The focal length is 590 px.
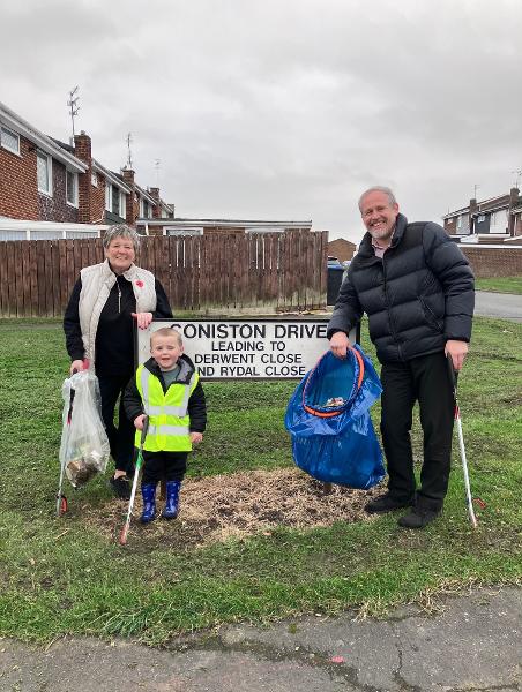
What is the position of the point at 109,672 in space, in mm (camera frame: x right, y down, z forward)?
(-586, 1263, 2273)

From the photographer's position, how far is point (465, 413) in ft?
19.6

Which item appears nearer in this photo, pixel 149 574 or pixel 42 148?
pixel 149 574

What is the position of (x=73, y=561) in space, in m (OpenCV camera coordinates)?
(-0.97, 1.11, 3.04)

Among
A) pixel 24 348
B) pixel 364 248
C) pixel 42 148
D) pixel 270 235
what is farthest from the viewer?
pixel 42 148

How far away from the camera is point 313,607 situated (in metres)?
2.66

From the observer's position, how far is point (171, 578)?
2.88 m

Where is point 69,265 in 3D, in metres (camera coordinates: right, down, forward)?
(-4.42, -1.86, 13.63)

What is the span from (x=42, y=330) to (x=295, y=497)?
9387 millimetres

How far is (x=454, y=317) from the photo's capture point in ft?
10.7

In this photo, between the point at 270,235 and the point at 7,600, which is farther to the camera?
the point at 270,235

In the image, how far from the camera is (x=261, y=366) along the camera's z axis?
4270mm

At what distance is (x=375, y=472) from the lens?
138 inches

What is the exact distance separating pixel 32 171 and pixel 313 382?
16.7m

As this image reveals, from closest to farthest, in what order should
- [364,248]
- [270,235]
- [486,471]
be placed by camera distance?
[364,248] < [486,471] < [270,235]

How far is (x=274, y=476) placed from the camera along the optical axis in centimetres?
423

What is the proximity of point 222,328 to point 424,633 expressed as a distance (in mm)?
2381

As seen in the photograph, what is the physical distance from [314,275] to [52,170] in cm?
1101

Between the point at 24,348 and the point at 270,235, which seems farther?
the point at 270,235

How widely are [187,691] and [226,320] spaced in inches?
96.8

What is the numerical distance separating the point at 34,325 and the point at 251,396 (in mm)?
7648

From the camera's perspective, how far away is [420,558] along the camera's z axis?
306 centimetres

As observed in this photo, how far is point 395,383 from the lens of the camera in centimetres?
354
